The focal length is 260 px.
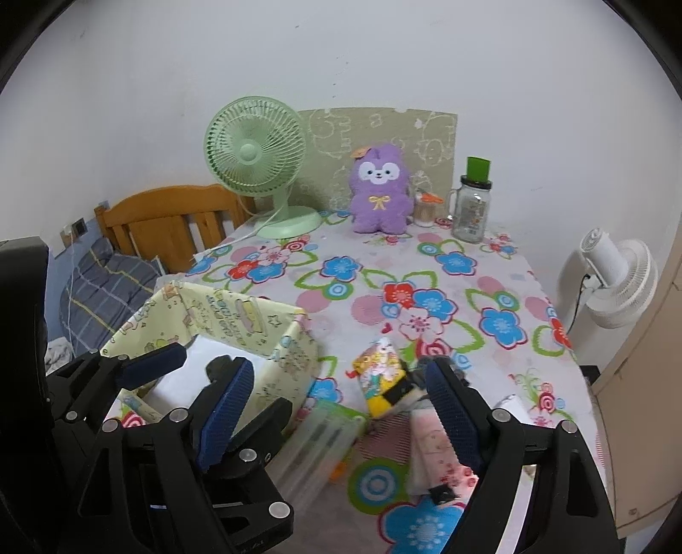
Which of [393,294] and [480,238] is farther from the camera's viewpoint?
[480,238]

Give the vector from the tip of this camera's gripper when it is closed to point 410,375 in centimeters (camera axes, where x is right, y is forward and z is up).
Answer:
(6.8, 10.8, -4.4)

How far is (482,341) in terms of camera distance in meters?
0.306

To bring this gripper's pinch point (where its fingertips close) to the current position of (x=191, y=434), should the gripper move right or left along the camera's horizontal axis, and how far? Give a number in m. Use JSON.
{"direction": "left", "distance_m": 0.047}

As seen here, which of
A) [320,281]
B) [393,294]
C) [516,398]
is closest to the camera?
[516,398]

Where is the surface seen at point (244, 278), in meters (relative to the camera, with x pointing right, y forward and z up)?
(-0.171, 0.454, 0.025)

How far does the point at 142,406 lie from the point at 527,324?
1.547 feet

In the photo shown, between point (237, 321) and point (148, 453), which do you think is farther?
point (237, 321)

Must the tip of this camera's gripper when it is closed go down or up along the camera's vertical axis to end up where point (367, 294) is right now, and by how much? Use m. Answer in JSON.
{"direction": "up", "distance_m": 0.033}

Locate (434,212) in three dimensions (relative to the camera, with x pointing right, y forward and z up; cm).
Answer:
(22.8, 57.5, 18.8)

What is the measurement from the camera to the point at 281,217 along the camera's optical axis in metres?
0.603

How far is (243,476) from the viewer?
69 mm

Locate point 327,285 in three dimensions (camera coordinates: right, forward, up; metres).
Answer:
(-0.018, 0.421, 0.011)

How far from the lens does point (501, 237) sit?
1.786 feet

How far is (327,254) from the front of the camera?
1.647 ft

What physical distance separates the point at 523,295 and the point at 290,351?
0.397m

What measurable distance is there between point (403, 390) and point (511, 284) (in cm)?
32.1

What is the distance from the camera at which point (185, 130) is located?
607mm

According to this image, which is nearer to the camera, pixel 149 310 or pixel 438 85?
pixel 149 310

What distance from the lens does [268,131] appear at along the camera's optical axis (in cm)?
40.4

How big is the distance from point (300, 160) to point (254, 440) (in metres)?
0.487

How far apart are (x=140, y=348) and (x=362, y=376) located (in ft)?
0.839

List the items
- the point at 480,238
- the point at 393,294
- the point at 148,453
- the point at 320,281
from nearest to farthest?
the point at 148,453 → the point at 393,294 → the point at 320,281 → the point at 480,238

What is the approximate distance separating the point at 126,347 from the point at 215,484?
9.79 inches

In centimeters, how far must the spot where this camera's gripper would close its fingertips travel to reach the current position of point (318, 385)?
16.2

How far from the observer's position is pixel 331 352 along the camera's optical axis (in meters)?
0.313

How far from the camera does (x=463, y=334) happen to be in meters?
0.317
